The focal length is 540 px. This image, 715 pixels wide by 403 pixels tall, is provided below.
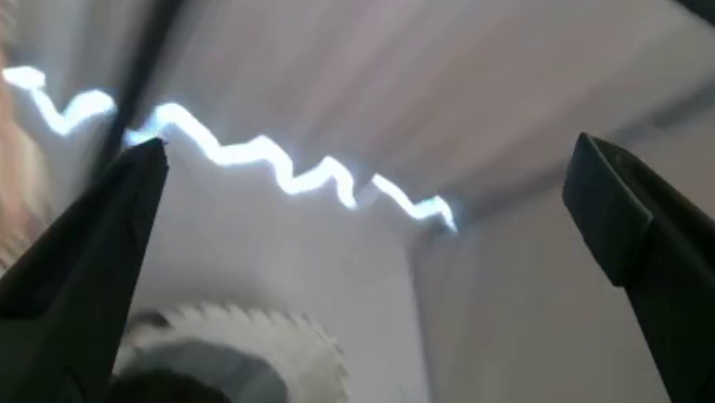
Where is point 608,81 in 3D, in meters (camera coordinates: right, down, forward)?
(0.532, -0.256, 1.149)

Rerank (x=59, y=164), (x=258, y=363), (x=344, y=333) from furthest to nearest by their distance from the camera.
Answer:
(x=344, y=333) > (x=59, y=164) > (x=258, y=363)

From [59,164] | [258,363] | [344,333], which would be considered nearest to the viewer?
[258,363]

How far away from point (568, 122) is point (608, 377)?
54.9 cm

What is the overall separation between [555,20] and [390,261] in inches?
30.72

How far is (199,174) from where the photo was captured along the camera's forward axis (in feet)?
4.275

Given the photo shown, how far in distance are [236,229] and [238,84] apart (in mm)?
372

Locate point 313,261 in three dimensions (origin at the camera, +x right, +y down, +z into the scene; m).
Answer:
(-0.117, 0.156, 1.419)

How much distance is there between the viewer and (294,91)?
1.198 m

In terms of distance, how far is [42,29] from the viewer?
3.376 ft

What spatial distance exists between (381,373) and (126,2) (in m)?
1.026

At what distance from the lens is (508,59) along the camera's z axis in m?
1.126

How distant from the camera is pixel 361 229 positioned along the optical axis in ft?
5.092

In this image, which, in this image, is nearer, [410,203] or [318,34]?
[318,34]

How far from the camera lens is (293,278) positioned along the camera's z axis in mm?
1375

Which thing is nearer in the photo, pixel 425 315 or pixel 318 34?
pixel 318 34

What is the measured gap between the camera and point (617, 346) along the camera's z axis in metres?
1.110

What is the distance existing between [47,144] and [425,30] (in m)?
0.852

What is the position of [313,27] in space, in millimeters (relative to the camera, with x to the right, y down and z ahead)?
(-87, -341, 1031)

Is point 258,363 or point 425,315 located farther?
point 425,315

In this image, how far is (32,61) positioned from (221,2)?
1.558 feet

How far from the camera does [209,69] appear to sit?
1.139 meters

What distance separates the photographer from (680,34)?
1.041 meters
